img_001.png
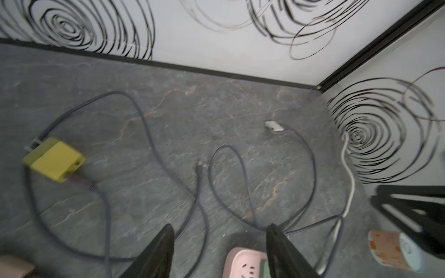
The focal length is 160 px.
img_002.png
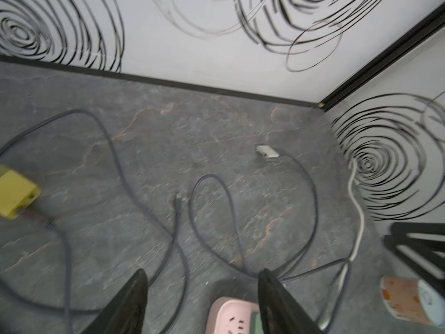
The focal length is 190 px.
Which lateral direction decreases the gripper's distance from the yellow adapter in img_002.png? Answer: left
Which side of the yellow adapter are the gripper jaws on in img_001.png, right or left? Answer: right
